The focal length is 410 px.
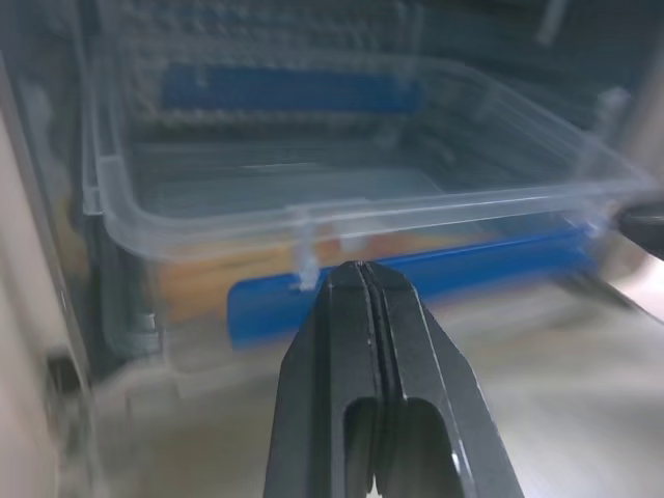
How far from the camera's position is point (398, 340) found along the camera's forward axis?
0.217ft

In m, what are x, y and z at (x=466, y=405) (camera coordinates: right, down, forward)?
(0.020, 0.023, 0.060)

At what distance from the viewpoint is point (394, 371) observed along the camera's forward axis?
6.2 cm

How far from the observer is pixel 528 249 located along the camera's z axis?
6.72 inches

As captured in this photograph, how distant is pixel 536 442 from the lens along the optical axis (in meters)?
0.18

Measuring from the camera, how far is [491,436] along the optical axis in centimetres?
5.7

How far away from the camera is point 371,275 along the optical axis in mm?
83

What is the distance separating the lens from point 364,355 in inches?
2.52

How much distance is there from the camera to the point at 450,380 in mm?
62

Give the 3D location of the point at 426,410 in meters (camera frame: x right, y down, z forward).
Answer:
(0.014, 0.023, 0.058)

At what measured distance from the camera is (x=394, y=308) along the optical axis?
72 millimetres
